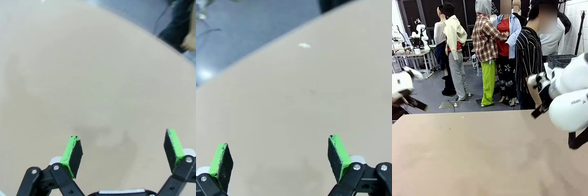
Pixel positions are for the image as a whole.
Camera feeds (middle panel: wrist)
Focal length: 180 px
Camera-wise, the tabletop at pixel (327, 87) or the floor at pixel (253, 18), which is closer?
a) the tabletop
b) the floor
a
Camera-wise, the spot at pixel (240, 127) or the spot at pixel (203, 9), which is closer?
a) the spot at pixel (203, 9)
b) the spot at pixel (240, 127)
b
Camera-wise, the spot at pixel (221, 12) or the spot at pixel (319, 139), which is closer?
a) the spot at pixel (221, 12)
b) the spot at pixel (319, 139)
b
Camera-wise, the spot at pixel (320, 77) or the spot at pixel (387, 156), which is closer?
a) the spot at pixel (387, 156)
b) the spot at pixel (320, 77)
a
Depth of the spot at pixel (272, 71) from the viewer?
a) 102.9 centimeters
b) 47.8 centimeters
b
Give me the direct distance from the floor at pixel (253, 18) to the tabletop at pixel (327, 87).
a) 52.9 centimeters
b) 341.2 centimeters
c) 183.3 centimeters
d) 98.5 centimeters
c
